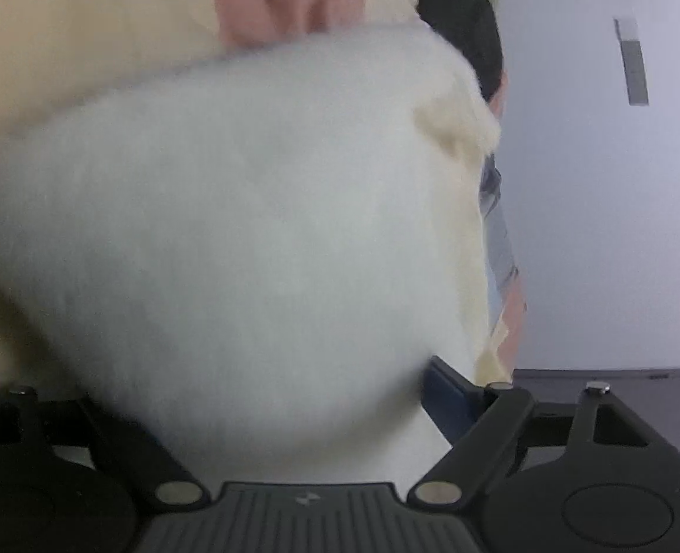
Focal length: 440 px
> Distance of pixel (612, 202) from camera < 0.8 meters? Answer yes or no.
no
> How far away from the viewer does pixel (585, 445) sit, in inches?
2.8 inches
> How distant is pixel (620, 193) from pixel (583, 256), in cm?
33.2 centimeters
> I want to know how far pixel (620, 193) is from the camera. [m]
1.544 meters
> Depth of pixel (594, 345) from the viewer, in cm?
186.7 centimeters
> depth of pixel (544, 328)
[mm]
1953 millimeters
